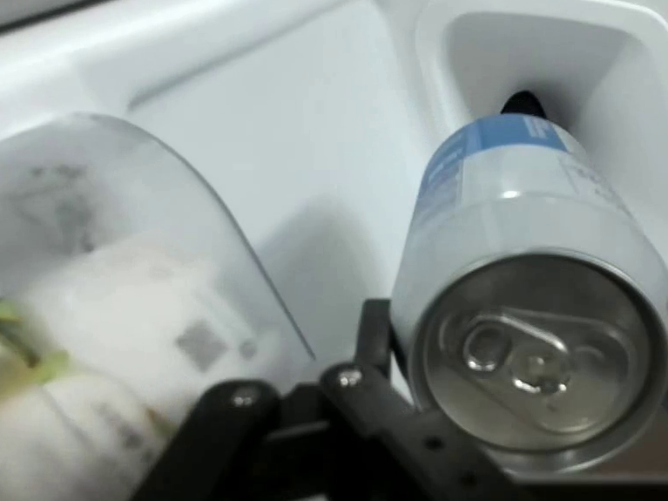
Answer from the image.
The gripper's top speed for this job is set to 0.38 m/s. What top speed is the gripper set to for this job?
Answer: The gripper's top speed is set to 0.38 m/s.
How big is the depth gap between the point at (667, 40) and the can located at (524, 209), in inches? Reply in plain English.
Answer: The point at (667, 40) is more remote from the camera than the can located at (524, 209) by 5.6 inches.
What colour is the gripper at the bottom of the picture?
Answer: Black
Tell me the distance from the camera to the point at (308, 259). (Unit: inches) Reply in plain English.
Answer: From where the picture was taken, the point at (308, 259) is about 11.9 inches away.
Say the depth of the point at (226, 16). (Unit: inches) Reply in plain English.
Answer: The distance from the camera to the point at (226, 16) is 10.3 inches.
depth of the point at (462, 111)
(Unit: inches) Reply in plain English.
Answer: Looking through the camera, the point at (462, 111) is about 13.8 inches away.
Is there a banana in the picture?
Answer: No, there is no banana in view.
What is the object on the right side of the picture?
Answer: A drink can
